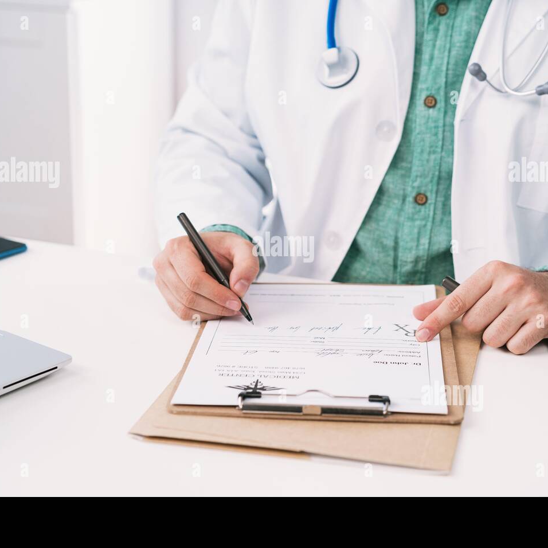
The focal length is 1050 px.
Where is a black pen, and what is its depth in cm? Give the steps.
Location: (210, 259)
Edges: (179, 215), (253, 324)
Span in pixels = √((253 - 179)² + (324 - 215)²) = 132 px
Real span ≈ 12.6 cm
Depth = focal length × real span / span in pixels = 1050 × 12.6 / 132 = 100.2 cm
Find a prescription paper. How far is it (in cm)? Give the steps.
Location: (319, 350)
Edges: (191, 357), (439, 346)
Span in pixels = √((439 - 191)² + (357 - 346)²) = 248 px
Real span ≈ 20.8 cm
Depth = focal length × real span / span in pixels = 1050 × 20.8 / 248 = 88.1 cm
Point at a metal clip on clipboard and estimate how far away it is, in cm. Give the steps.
Location: (278, 408)
Edges: (237, 403), (387, 408)
Span in pixels = √((387 - 237)² + (408 - 403)²) = 150 px
Real span ≈ 11.3 cm
Depth = focal length × real span / span in pixels = 1050 × 11.3 / 150 = 79.1 cm
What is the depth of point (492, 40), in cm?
115.7
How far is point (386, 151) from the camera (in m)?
1.214
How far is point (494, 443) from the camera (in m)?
0.775
